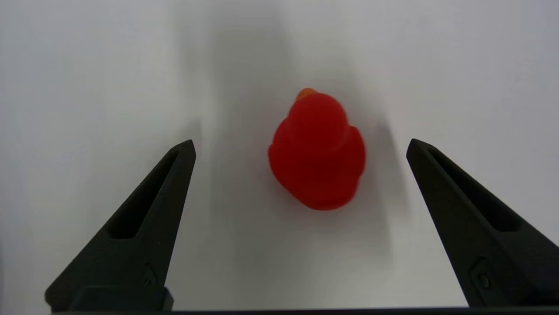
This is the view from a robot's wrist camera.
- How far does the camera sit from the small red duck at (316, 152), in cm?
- Roughly 11.6 centimetres from the viewpoint.
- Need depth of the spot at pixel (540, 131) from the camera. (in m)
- About 0.158 metres.
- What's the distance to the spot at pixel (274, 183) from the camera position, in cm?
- Close to 14.8 centimetres.
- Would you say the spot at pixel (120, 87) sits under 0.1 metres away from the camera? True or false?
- False
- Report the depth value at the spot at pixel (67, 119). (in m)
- Somewhere near 0.155 metres.
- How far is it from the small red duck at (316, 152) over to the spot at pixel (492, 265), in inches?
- About 2.6 inches.
